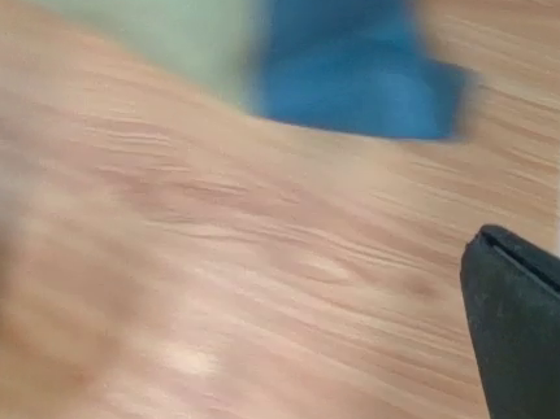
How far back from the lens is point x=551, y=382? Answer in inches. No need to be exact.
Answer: 4 inches.
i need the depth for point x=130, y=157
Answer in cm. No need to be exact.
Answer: 43 centimeters.
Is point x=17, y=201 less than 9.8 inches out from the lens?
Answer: No.
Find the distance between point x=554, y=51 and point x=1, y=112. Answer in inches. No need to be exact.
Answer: 11 inches.
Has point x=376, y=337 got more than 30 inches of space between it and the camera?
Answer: No.
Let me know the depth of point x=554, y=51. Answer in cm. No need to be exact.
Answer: 37 centimeters.
